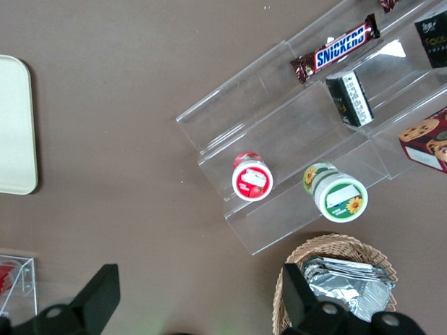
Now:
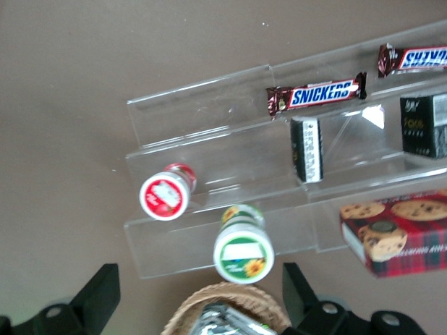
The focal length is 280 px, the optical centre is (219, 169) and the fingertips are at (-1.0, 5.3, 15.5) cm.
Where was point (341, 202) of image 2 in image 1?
[394, 131]
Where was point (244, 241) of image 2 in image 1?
[340, 187]
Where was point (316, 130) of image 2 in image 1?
[355, 80]
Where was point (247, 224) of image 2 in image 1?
[336, 174]
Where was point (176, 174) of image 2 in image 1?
[254, 160]
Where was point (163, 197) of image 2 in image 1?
[252, 181]
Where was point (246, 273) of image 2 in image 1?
[350, 212]
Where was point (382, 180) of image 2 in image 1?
[426, 99]
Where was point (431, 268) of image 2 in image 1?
out of view
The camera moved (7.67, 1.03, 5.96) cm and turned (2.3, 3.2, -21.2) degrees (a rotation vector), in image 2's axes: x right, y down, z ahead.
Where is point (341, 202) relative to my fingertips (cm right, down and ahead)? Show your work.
In image 1: (394, 131)
Lens distortion: small, but the parallax is too slight for a reliable depth
Depth by eye ≈ 32.9 cm
Right of the camera = (x − centre x) × depth / focal length = (341 − 219) × 32.9 / 280 = 14.3 cm
Down from the camera = (y − centre y) × depth / focal length = (202 − 169) × 32.9 / 280 = 3.9 cm
From the fingertips = (right, down, depth) − fingertips = (14.3, 3.9, 32.9) − (-1.0, 5.3, 15.5) = (15.3, -1.4, 17.4) cm
Would the fingertips close on that exact spot? no
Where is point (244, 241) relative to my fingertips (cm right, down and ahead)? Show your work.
In image 1: (340, 187)
Lens distortion: small
With the camera's turn undone = (340, 187) rotated by (-2.3, -3.2, 21.2) degrees = (307, 237)
Shift in x = 307 − 244 = 63 px
Pixels from centre = 307 − 219 = 88 px
Depth = (focal length × move right − pixels from centre × move ahead) / shift = (280 × 7.67 − 88 × 5.96) / 63 = (2147.6 − 524.48) / 63 = 1623.12 / 63 = 25.8 cm
Right of the camera = (x − centre x) × depth / focal length = (244 − 219) × 25.8 / 280 = 2.3 cm
Down from the camera = (y − centre y) × depth / focal length = (241 − 169) × 25.8 / 280 = 6.6 cm
From the fingertips = (right, down, depth) − fingertips = (2.3, 6.6, 25.8) − (-1.0, 5.3, 15.5) = (3.3, 1.3, 10.3) cm
Would the fingertips close on that exact spot? no
